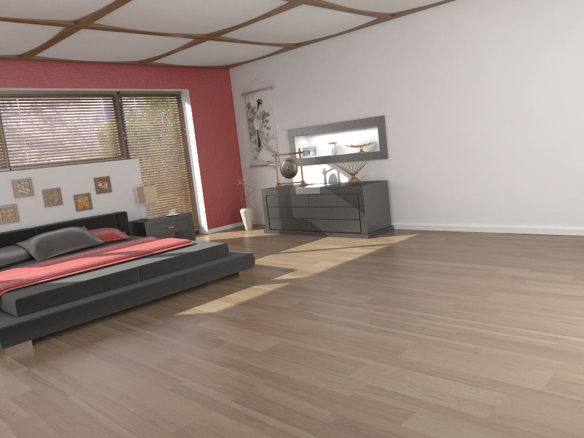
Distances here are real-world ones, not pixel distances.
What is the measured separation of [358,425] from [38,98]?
5.61 m

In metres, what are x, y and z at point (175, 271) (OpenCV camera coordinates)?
(-0.99, 0.45, 4.28)

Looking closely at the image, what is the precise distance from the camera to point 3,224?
17.8ft

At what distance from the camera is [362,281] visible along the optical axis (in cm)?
403

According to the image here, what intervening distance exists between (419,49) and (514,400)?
438 cm

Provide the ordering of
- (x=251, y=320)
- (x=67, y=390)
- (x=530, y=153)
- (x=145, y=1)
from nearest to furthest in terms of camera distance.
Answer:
(x=67, y=390)
(x=251, y=320)
(x=145, y=1)
(x=530, y=153)

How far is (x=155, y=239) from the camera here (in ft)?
17.2

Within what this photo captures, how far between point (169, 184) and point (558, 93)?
495cm

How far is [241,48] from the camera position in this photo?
19.8ft

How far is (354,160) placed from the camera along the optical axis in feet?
20.9

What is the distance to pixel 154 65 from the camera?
6.53m

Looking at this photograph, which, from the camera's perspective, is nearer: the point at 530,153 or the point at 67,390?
the point at 67,390

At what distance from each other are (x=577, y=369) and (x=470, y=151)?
3450 mm

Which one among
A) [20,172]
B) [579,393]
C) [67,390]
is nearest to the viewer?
[579,393]

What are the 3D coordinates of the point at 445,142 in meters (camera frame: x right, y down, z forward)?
(1.68, -0.83, 5.52)

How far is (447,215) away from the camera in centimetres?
566

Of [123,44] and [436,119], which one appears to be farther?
[436,119]

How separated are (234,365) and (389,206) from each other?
3803 millimetres

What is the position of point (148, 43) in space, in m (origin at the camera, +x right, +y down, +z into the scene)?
(-1.48, -1.82, 5.23)

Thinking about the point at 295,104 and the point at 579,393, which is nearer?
the point at 579,393

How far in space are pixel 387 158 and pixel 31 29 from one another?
3.91 metres

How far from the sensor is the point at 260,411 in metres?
2.19

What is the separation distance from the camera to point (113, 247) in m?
4.95
